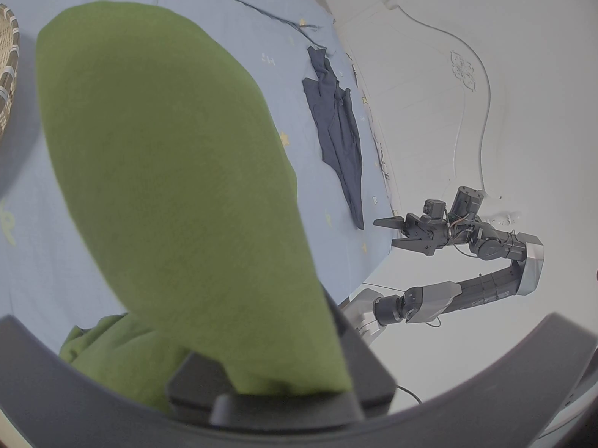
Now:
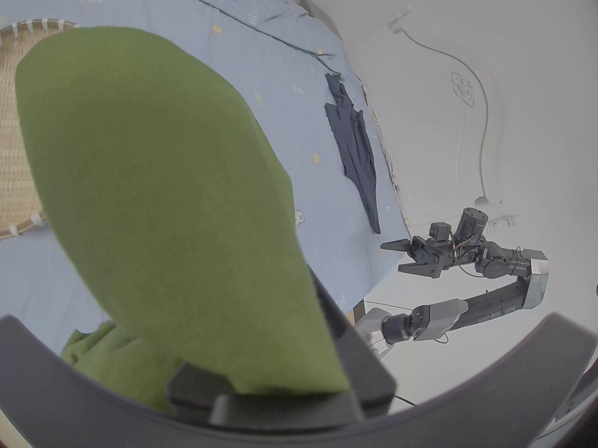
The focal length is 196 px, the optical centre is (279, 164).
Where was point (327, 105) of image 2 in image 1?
[306, 80]
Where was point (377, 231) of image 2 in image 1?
[360, 227]
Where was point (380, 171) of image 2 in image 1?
[367, 158]
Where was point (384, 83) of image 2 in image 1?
[376, 62]
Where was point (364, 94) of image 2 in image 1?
[354, 73]
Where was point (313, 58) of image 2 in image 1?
[293, 29]
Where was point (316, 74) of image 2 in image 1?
[295, 46]
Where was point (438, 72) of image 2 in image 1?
[435, 51]
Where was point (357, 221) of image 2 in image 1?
[336, 215]
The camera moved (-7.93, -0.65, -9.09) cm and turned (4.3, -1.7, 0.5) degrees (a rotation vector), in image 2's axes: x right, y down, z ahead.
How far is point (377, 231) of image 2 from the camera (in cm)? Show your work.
In image 1: (360, 227)
Lens distortion: too large to triangulate
Depth by eye: about 64.9 cm
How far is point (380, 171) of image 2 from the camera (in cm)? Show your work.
In image 1: (367, 158)
Lens distortion: too large to triangulate
Depth by eye: about 90.8 cm
